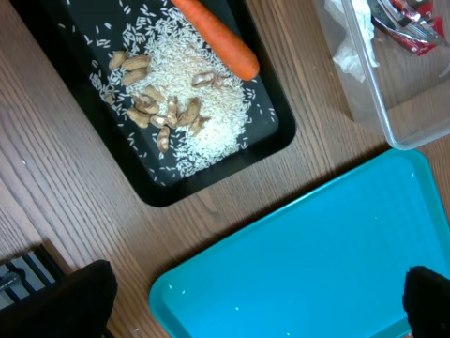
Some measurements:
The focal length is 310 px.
Operator: What's the move from fingertips to the carrot, per gripper axis in meters?
Robot: Your fingertips get to the carrot if you move the hand 0.029 m to the left, 0.045 m up and 0.260 m forward.
Operator: How much space is there between your fingertips and the black tray at <162, 188> in meters?
Robot: The black tray at <162, 188> is located 0.289 m from the end effector's fingertips.
Operator: Along the line the hand is pointing, how far ahead of the fingertips does the teal tray at <302, 277> lie in meters?
Robot: Along the tool axis, the teal tray at <302, 277> sits beyond the tool tip by 0.250 m.
Operator: gripper has to go right for the teal tray at <302, 277>? Write 1 for yes and 0 for no.
Robot: 1
